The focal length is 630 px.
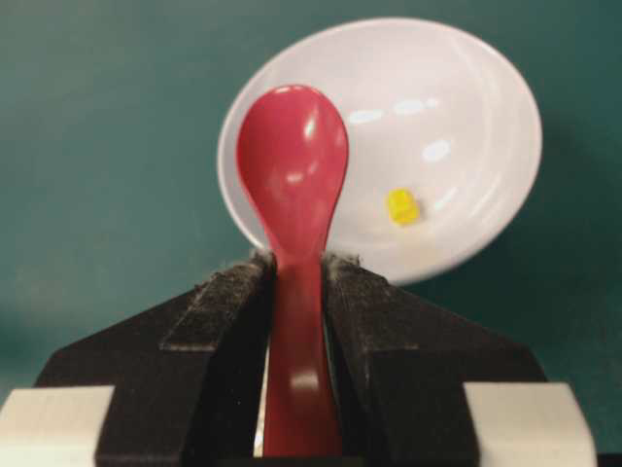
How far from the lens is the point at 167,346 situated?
87 millimetres

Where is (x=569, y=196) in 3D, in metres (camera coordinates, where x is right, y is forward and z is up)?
(0.138, 0.333, 0.025)

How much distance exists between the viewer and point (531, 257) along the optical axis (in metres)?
0.321

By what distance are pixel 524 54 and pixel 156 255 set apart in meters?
0.250

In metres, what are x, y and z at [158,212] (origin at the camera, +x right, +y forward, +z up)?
(-0.088, 0.377, 0.018)

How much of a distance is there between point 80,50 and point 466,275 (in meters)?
0.321

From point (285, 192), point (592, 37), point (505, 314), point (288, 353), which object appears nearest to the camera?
point (288, 353)

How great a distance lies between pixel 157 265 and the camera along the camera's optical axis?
36.0 cm

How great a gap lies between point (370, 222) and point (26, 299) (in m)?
0.203

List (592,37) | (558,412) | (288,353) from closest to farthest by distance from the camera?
1. (558,412)
2. (288,353)
3. (592,37)

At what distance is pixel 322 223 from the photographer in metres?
0.163

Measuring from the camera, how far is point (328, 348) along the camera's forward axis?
0.135 meters

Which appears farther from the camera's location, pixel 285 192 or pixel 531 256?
pixel 531 256

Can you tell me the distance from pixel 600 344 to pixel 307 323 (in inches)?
8.29

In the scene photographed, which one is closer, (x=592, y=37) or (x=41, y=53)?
(x=592, y=37)

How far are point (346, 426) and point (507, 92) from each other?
232mm

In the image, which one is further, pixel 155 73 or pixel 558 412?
pixel 155 73

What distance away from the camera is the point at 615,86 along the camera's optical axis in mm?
359

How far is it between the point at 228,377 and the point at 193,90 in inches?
13.79

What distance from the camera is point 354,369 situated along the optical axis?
3.95 inches

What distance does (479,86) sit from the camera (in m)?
0.319

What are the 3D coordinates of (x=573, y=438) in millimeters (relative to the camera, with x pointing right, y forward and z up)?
(29, 70, -22)

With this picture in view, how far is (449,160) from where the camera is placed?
336 millimetres
